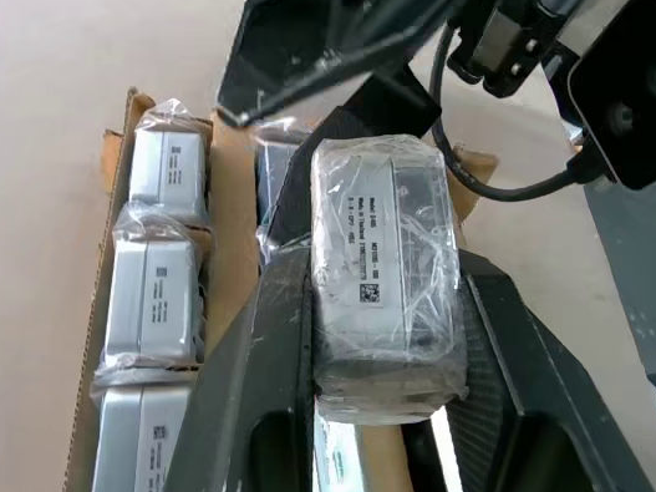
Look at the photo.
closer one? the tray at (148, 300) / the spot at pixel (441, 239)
Closer: the spot at pixel (441, 239)
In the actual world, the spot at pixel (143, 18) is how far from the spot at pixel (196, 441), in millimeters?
I'd say 292 mm.
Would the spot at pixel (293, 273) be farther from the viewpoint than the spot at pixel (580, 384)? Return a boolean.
true
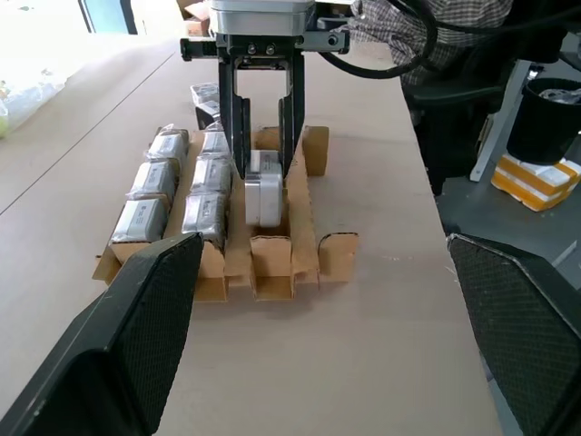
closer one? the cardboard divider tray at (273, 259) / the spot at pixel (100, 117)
Closer: the cardboard divider tray at (273, 259)
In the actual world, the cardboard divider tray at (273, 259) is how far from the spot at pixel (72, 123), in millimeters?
I'd say 367 mm.
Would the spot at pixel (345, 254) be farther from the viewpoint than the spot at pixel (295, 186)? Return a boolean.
false
